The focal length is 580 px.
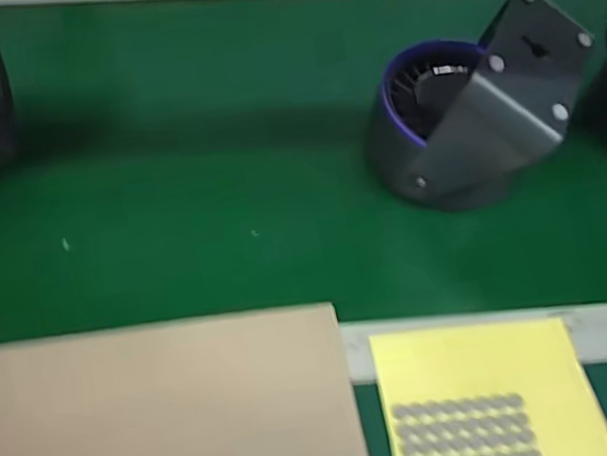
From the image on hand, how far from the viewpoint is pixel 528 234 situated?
530 mm

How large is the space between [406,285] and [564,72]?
0.873 ft

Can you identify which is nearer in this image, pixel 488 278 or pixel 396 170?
pixel 396 170

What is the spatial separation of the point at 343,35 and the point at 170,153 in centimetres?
24.0

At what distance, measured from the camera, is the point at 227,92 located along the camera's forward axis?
665 millimetres

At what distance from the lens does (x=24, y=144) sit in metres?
0.601

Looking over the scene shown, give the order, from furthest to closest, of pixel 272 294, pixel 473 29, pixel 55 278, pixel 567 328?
1. pixel 272 294
2. pixel 55 278
3. pixel 473 29
4. pixel 567 328

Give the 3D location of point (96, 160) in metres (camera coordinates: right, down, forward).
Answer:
(-0.236, -0.078, 0.639)

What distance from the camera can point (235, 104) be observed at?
0.666 metres

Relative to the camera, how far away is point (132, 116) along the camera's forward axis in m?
0.652

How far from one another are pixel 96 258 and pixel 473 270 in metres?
0.394

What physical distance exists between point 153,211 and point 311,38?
0.267 meters

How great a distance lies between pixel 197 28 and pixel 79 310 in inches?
13.46

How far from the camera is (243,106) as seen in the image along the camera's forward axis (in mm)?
666

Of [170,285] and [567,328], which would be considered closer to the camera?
[567,328]

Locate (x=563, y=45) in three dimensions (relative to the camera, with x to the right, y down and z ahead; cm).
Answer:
(19.2, -13.7, 43.1)

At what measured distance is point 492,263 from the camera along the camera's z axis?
1.828 ft

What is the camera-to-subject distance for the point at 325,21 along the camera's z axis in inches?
24.75

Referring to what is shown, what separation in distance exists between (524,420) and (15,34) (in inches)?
23.25

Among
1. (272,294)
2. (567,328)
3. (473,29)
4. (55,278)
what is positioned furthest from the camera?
(272,294)

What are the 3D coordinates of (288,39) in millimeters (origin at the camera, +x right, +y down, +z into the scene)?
(-18, -217, 644)

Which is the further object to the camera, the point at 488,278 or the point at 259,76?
the point at 259,76

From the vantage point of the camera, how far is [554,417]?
1.408 feet
